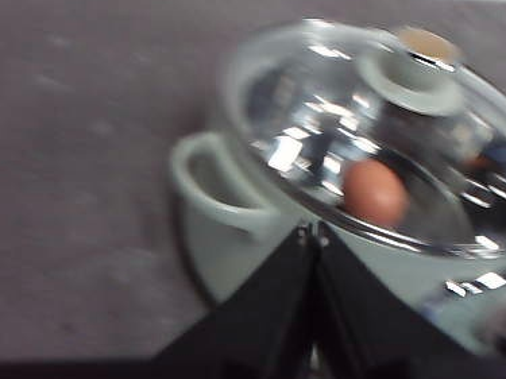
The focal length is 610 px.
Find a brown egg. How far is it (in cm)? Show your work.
Pixel: (375, 194)
Edge pixels: (344, 180), (406, 204)
Span in the image = √((406 - 344)² + (204 - 180)²) = 66 px
Real span ≈ 4.9 cm
Depth = focal length × real span / span in the image = 610 × 4.9 / 66 = 45.3 cm
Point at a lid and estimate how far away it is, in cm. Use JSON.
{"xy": [324, 97], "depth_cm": 49.0}
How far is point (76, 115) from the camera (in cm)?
53.6
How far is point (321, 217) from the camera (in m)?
0.317
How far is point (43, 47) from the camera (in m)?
0.602
